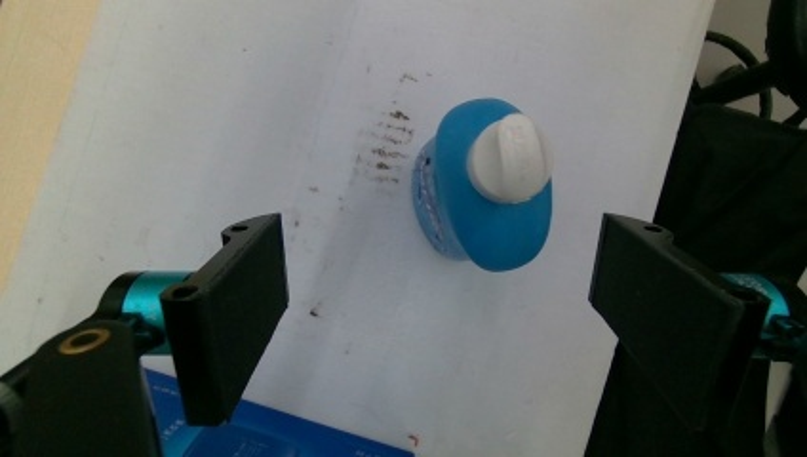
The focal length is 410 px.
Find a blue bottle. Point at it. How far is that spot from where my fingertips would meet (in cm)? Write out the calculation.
Where the fingertips would meet: pixel (438, 255), depth ≈ 11.4 cm
Blue bottle: pixel (495, 197), depth ≈ 16.5 cm
Ahead = object depth - fingertip depth = 16.5 - 11.4 = 5.1 cm
Right of the fingertips ≈ 2.7 cm
Down from the fingertips ≈ -2.0 cm
Total distance = √(ahead² + right² + down²) = √(5.1² + 2.7² + (-2.0)²) = 6.1 cm
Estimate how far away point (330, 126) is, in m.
0.35
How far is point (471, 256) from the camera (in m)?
0.20
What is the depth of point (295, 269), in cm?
34.6
